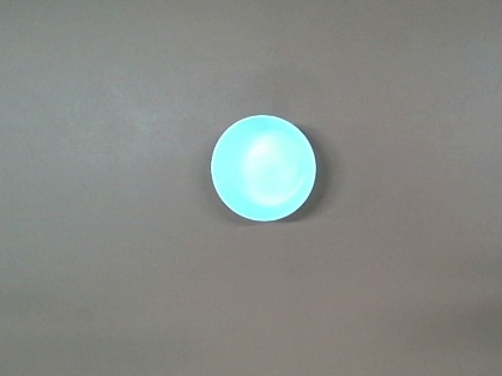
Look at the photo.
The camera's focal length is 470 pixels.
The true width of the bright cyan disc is 12 centimetres.
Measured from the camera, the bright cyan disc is 57 centimetres away.
